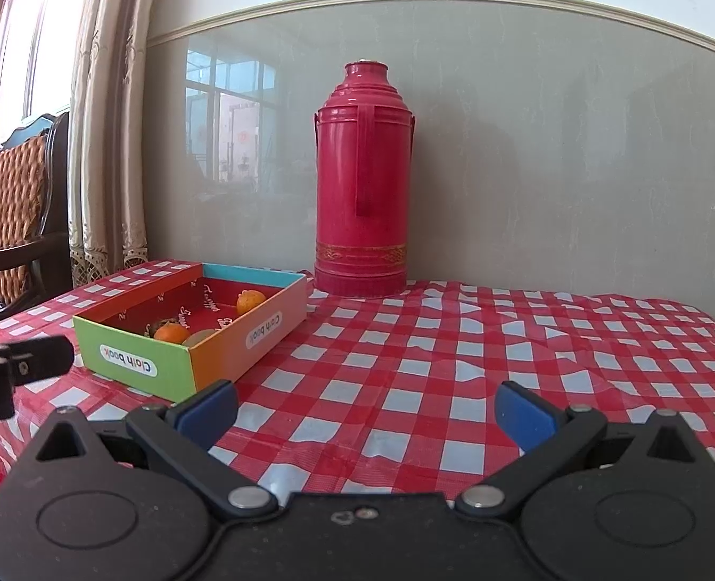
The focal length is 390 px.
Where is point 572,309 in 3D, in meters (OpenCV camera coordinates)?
(0.328, 0.029, 0.545)

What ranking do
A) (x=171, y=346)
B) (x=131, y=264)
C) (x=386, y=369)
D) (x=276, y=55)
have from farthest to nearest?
(x=131, y=264) > (x=276, y=55) > (x=386, y=369) > (x=171, y=346)

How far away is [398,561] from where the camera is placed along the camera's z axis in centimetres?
4.3

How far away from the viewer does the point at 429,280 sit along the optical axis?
2.325ft

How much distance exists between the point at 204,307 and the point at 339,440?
327 millimetres

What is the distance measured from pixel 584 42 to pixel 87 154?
1012 millimetres

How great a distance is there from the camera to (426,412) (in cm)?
31.0

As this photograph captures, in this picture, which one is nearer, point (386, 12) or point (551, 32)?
point (551, 32)

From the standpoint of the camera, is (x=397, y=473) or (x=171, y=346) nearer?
(x=397, y=473)

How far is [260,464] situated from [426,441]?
0.393ft

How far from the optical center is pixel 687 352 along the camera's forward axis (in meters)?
0.380

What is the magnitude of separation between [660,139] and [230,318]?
77.6 cm

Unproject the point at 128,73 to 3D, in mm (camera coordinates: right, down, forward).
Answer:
(-515, -482, 677)

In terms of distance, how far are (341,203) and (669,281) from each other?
0.623 meters

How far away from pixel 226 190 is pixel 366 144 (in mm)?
400

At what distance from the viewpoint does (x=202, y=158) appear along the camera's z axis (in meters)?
0.775

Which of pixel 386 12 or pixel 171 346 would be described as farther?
pixel 386 12

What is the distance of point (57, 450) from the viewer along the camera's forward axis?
0.064 m

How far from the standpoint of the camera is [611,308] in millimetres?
544

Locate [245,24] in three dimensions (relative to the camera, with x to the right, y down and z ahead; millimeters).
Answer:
(-240, -559, 675)

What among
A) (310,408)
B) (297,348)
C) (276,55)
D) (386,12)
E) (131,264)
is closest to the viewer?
(310,408)

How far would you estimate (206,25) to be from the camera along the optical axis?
0.694 m

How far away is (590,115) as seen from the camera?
558 millimetres
